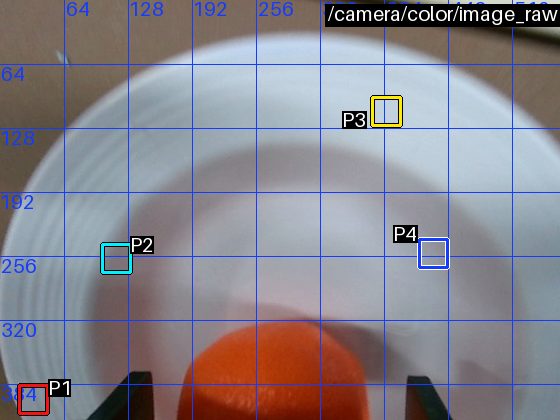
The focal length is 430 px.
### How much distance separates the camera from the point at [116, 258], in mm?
approx. 173 mm

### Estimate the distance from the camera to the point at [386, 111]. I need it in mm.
approx. 140 mm

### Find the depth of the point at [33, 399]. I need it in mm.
approx. 177 mm

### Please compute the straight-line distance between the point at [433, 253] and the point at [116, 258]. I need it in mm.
approx. 122 mm

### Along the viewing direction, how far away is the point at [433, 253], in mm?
approx. 156 mm

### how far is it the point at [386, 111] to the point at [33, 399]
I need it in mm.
approx. 177 mm

